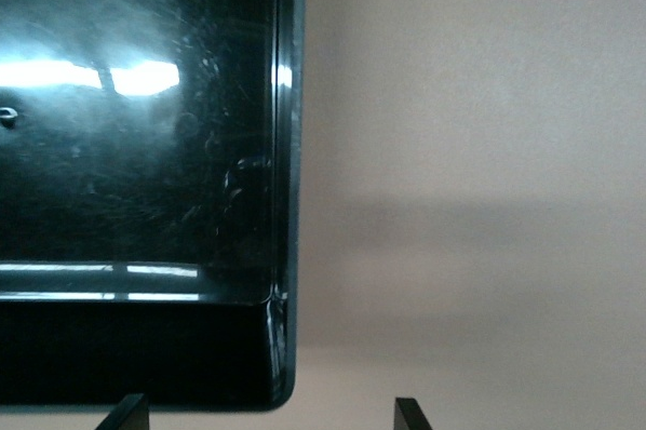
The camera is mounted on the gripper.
Question: find the forward offset of the box at [118, 157] from the fingertips along the gripper's axis
Measure in millimeters.
Answer: 90 mm.

Question: Sideways distance, fingertips to the box at [118, 157]? Measure in millimeters.
Answer: Left 95 mm.

Question: in my own camera frame should I move up or down so I'm pointing straight at the box at [118, 157]
Answer: Up.

